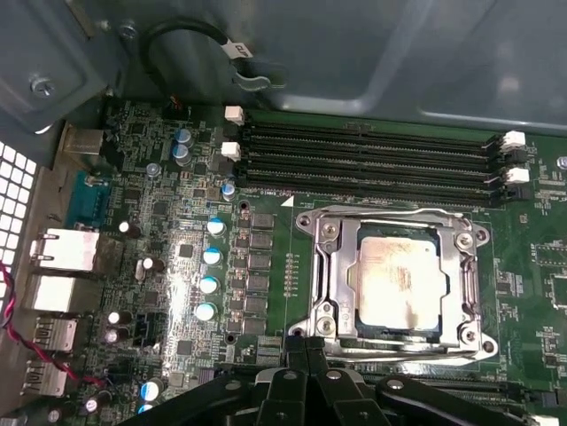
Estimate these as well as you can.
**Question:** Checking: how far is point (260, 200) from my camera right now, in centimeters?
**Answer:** Somewhere near 18.5 centimeters.

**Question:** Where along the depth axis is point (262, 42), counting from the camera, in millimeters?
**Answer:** It's about 154 millimeters away.

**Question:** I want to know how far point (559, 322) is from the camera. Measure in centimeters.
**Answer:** 17.7 centimeters or so.

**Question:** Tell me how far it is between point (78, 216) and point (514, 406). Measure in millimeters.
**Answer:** Looks like 223 millimeters.

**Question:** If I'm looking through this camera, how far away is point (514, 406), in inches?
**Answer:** Point (514, 406) sits about 6.3 inches away.

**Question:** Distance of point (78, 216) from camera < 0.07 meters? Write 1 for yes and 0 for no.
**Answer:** 0

